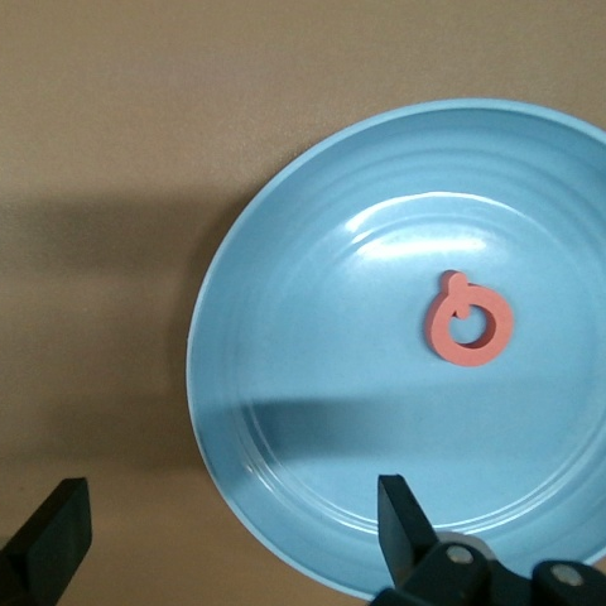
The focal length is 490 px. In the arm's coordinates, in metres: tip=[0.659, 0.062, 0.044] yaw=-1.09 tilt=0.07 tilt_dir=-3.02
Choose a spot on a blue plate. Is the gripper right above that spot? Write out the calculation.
Blue plate: pixel (532, 451)
Where the gripper would land: (240, 438)
Error right in the image ≈ 0.124 m
Error up in the image ≈ -0.013 m
Image right, in the arm's axes = (cos(yaw), sin(yaw)) = (cos(-1.09), sin(-1.09)) = (0.462, -0.887)
Image up, in the arm's axes = (-sin(yaw), cos(yaw)) = (0.887, 0.462)
Move = error right * image right + error up * image up = 0.124 * (0.462, -0.887) + (-0.013) * (0.887, 0.462) = (0.046, -0.116) m
New position = tip + move = (0.659, 0.062) + (0.046, -0.116) = (0.705, -0.054) m
Length of the move = sqrt(0.046^2 + (-0.116)^2) = 0.125 m
Lined up (within 0.02 m)? 0.125 >= 0.02, so no
